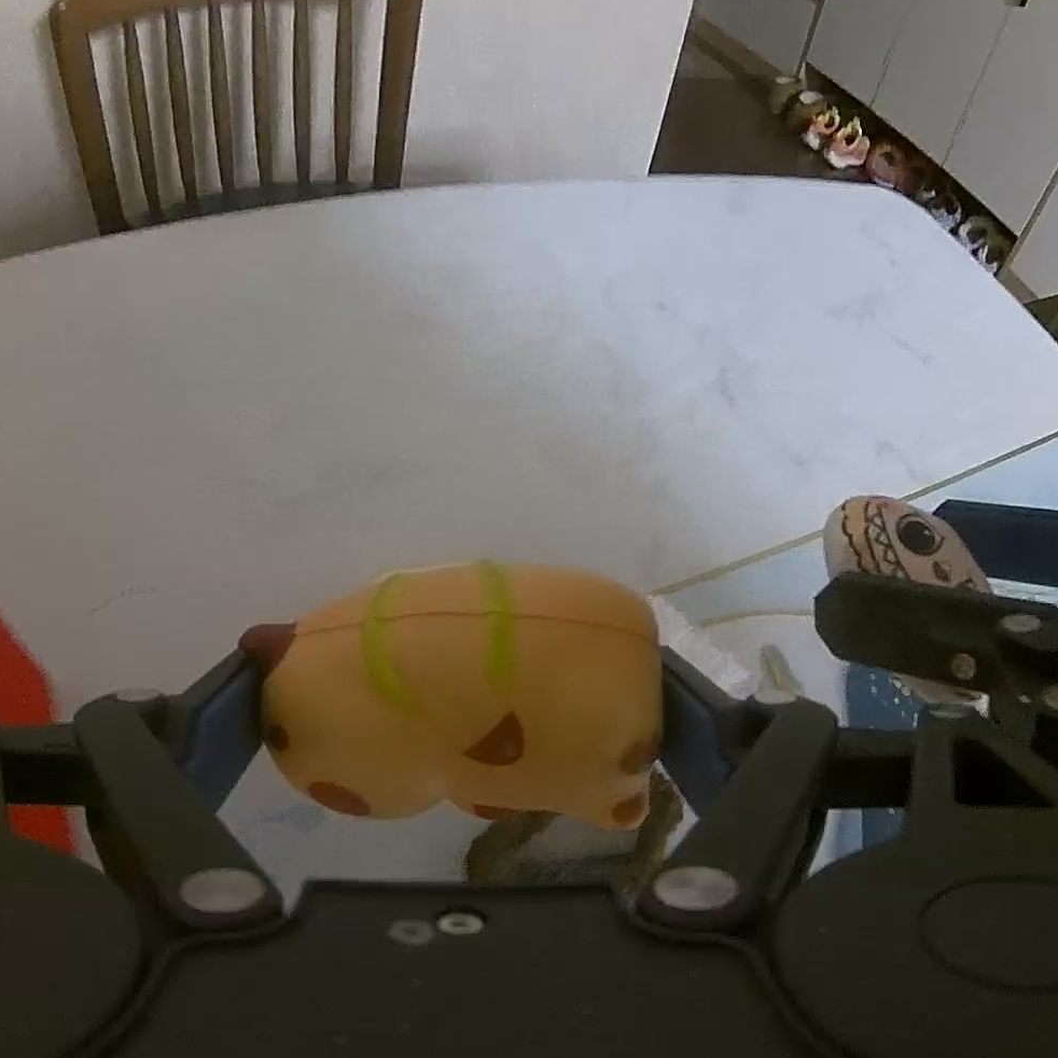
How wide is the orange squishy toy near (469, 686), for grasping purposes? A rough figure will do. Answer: 0.04 meters
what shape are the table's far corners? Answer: rounded
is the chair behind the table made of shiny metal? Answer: No, the chair is brown and looks wooden.
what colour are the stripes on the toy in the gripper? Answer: yellow-green
